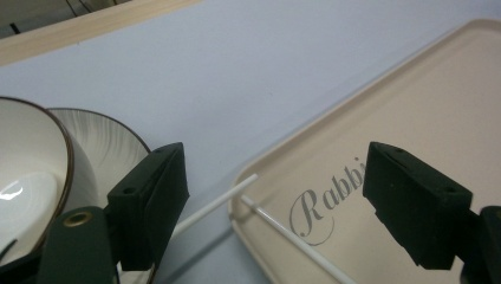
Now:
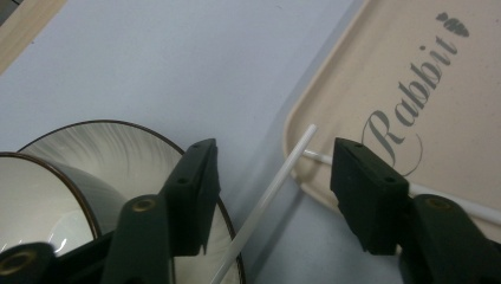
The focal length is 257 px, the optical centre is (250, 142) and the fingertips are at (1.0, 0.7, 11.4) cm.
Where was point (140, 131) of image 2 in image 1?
[129, 134]
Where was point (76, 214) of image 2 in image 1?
[45, 176]
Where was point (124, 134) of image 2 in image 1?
[115, 131]
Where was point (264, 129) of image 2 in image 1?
[222, 172]
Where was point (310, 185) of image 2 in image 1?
[240, 227]
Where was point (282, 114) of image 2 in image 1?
[241, 166]
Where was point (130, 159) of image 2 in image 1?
[109, 152]
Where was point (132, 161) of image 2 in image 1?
[110, 155]
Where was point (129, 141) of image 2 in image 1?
[116, 138]
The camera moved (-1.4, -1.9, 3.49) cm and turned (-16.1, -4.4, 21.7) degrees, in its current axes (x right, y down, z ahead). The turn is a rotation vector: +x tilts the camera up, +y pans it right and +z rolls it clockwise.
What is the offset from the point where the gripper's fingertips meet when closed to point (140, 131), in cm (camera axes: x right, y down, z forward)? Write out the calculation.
In image 1: (129, 134)
Lens distortion: small
Corrected for the turn = (129, 134) rotated by (16.1, 4.4, -21.7) degrees = (142, 105)
Shift in y = 105 - 131 = -26 px
Pixels from centre = 105 - 142 = -37 px
Depth = (focal length · move down - pixels from centre · move ahead) / shift = (257 · (-1.9) - (-37) · 3.49) / (-26) = (-488.3 - (-129.13)) / (-26) = -359.17 / (-26) = 13.8 cm
Right of the camera = (x - centre x) · depth / focal length = (140 - 250) · 13.8 / 257 = -5.9 cm
Down from the camera = (y - centre y) · depth / focal length = (131 - 142) · 13.8 / 257 = -0.6 cm
Offset = (right, down, depth) - fingertips = (-5.9, -0.6, 13.8) - (1.0, 0.7, 11.4) = (-6.9, -1.3, 2.4) cm
Between the fingers? no
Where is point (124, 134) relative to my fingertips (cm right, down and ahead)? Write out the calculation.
In image 1: (115, 131)
Lens distortion: small
Corrected for the turn = (115, 131) rotated by (16.1, 4.4, -21.7) degrees = (128, 107)
Shift in y = 107 - 134 = -27 px
Pixels from centre = 107 - 142 = -35 px
Depth = (focal length · move down - pixels from centre · move ahead) / shift = (257 · (-1.9) - (-35) · 3.49) / (-27) = (-488.3 - (-122.15)) / (-27) = -366.15 / (-27) = 13.6 cm
Right of the camera = (x - centre x) · depth / focal length = (124 - 250) · 13.6 / 257 = -6.7 cm
Down from the camera = (y - centre y) · depth / focal length = (134 - 142) · 13.6 / 257 = -0.4 cm
Offset = (right, down, depth) - fingertips = (-6.7, -0.4, 13.6) - (1.0, 0.7, 11.4) = (-7.7, -1.1, 2.2) cm
Between the fingers? no
